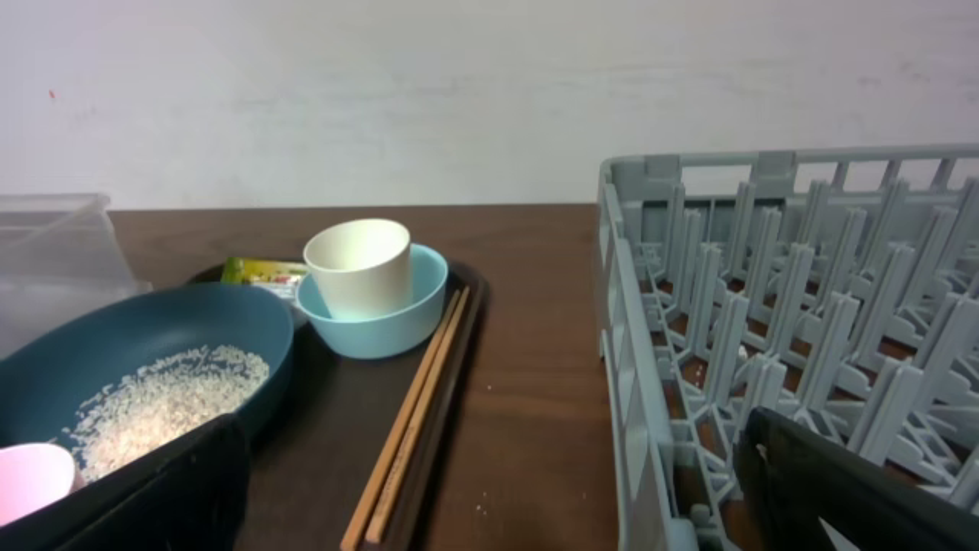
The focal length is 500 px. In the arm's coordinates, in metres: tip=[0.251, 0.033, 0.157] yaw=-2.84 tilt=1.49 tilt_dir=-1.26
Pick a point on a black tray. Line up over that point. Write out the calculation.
Black tray: pixel (317, 446)
Where the gripper would land: below the image
Error right in the image: about -0.124 m
Error up in the image: about 0.153 m
Image right, in the arm's axes = (cos(yaw), sin(yaw)) = (cos(-2.84), sin(-2.84)) = (-0.955, -0.297)
Image up, in the arm's axes = (-sin(yaw), cos(yaw)) = (0.297, -0.955)
Move = error right * image right + error up * image up = -0.124 * (-0.955, -0.297) + 0.153 * (0.297, -0.955) = (0.164, -0.109) m
New position = tip + move = (0.251, 0.033) + (0.164, -0.109) = (0.415, -0.076) m
Distance to move = sqrt(0.164^2 + (-0.109)^2) = 0.197 m
Lined up before the move (within 0.02 m)? 0.197 >= 0.02, so no
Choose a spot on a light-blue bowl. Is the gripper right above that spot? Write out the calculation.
Light-blue bowl: pixel (364, 339)
Where the gripper would land: below the image
Error right in the image: about -0.102 m
Error up in the image: about 0.222 m
Image right, in the arm's axes = (cos(yaw), sin(yaw)) = (cos(-2.84), sin(-2.84)) = (-0.955, -0.297)
Image up, in the arm's axes = (-sin(yaw), cos(yaw)) = (0.297, -0.955)
Move = error right * image right + error up * image up = -0.102 * (-0.955, -0.297) + 0.222 * (0.297, -0.955) = (0.163, -0.182) m
New position = tip + move = (0.251, 0.033) + (0.163, -0.182) = (0.414, -0.149) m
Distance to move = sqrt(0.163^2 + (-0.182)^2) = 0.244 m
Lined up (within 0.02 m)? 0.244 >= 0.02, so no
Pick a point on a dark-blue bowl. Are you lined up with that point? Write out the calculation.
Dark-blue bowl: pixel (208, 314)
Where the gripper would land: below the image
Error right in the image: about -0.242 m
Error up in the image: about 0.269 m
Image right, in the arm's axes = (cos(yaw), sin(yaw)) = (cos(-2.84), sin(-2.84)) = (-0.955, -0.297)
Image up, in the arm's axes = (-sin(yaw), cos(yaw)) = (0.297, -0.955)
Move = error right * image right + error up * image up = -0.242 * (-0.955, -0.297) + 0.269 * (0.297, -0.955) = (0.311, -0.185) m
New position = tip + move = (0.251, 0.033) + (0.311, -0.185) = (0.562, -0.152) m
Distance to move = sqrt(0.311^2 + (-0.185)^2) = 0.362 m
Lined up (within 0.02 m)? 0.362 >= 0.02, so no
